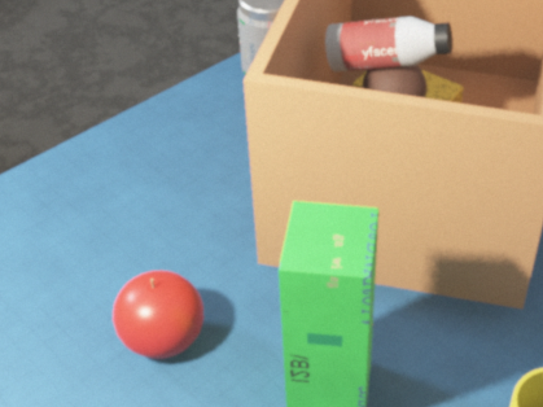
The box near 328,313 from the bottle near 385,43, distance in millimeters? Roughly is fine. Return JSON.

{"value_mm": 316}

What's the z-distance of the box near 328,313 from the camera in millimeters? Roughly is fine. Return JSON.

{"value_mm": 656}

Which is nearer to us in this shot, the bottle near 385,43 or pixel 333,331? Return JSON.

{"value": "pixel 333,331"}

